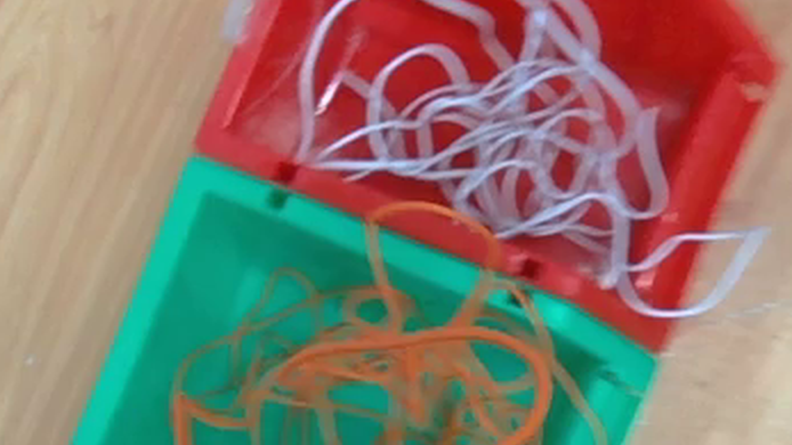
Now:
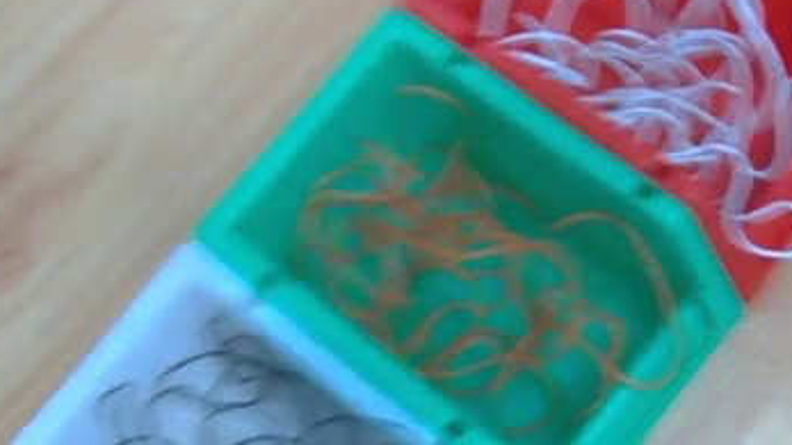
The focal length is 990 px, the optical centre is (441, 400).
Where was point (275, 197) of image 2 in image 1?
[134, 397]
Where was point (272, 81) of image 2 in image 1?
[100, 220]
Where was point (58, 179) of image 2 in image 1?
out of view
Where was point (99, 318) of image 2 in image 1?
out of view
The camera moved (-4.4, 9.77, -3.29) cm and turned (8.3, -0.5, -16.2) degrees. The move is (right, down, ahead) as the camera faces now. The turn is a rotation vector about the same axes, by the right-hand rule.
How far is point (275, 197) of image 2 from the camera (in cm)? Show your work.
Match in image 1: (134, 397)
Lens distortion: small
Without the rotation = (134, 397) rotated by (-8.3, 0.5, 16.2) degrees = (135, 454)
Disparity in y = 454 - 197 = 257 px
Pixels from centre = 454 - 400 = 54 px
Depth = (focal length × move down - pixels from centre × move ahead) / disparity = (990 × 9.77 - 54 × (-3.29)) / 257 = (9672.3 - (-177.66)) / 257 = 9849.96 / 257 = 38.3 cm
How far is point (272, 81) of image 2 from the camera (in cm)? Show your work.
Match in image 1: (100, 220)
Lens distortion: small
Without the rotation = (100, 220) rotated by (-8.3, 0.5, 16.2) degrees = (159, 280)
Disparity in y = 280 - 81 = 199 px
Pixels from centre = 280 - 400 = -120 px
Depth = (focal length × move down - pixels from centre × move ahead) / disparity = (990 × 9.77 - (-120) × (-3.29)) / 199 = (9672.3 - 394.8) / 199 = 9277.5 / 199 = 46.6 cm
